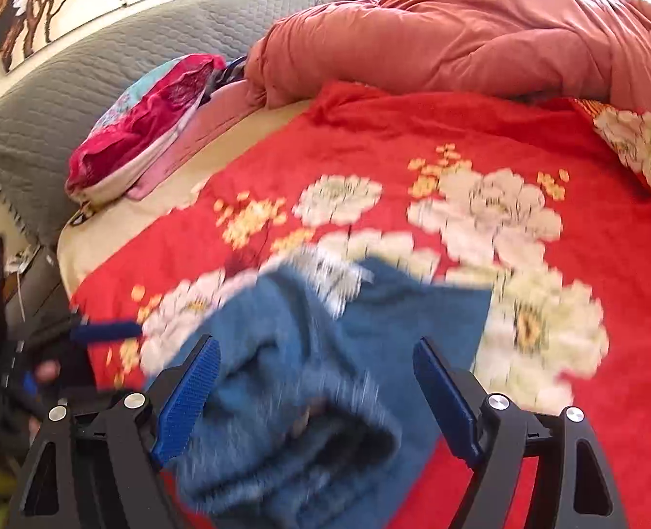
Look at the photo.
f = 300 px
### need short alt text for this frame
Gripper over crumpled denim on floral bedding

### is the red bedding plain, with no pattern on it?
No, it has a floral pattern.

### Work out how far the point at x=462, y=63 is from the camera's viewpoint.
38.1 cm

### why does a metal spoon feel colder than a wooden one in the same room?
Metal conducts heat away from your hand faster than wood does.

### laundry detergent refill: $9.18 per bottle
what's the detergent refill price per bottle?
$9.18 per bottle

### Quick one: depth of the grey headboard at x=101, y=81?
67.4 cm

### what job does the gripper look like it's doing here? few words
handling denim clothing on a bed

